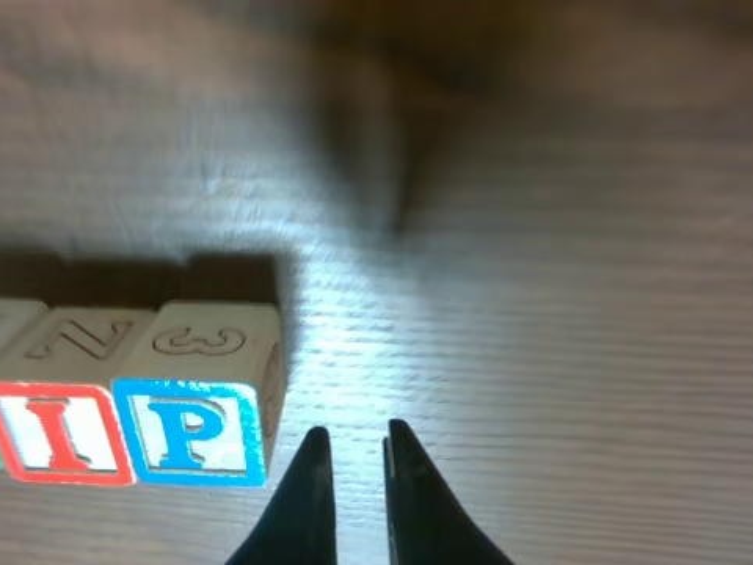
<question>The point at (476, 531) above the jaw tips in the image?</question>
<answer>No.</answer>
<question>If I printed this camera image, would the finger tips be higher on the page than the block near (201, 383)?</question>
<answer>No.</answer>
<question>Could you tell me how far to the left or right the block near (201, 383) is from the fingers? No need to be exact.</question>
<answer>3 cm to the left.</answer>
